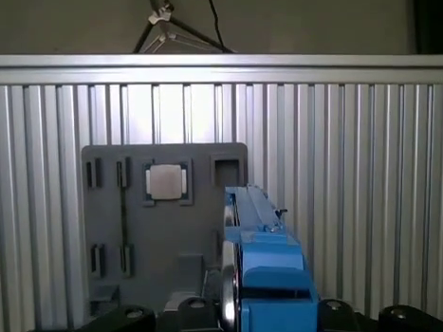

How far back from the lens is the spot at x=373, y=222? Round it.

49 cm.

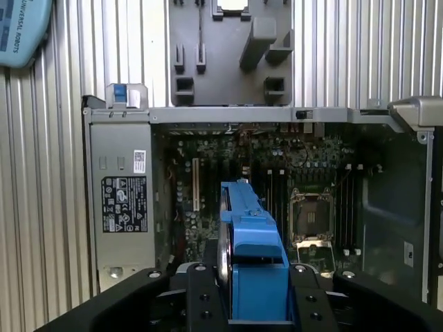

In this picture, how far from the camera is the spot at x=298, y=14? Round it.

47 cm.

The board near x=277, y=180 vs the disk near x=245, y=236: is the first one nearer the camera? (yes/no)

No.

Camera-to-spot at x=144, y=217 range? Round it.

31 cm.

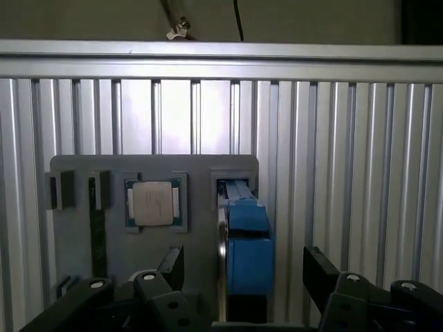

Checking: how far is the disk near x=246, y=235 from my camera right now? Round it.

13 cm.

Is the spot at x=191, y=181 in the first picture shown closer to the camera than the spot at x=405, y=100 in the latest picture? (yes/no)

No.

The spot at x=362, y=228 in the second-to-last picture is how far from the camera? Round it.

47 cm.

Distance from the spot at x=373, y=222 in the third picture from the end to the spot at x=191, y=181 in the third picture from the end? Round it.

25 cm.

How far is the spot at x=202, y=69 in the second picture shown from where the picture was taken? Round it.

45 cm.

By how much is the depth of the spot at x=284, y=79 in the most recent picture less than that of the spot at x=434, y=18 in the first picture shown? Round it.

90 cm.

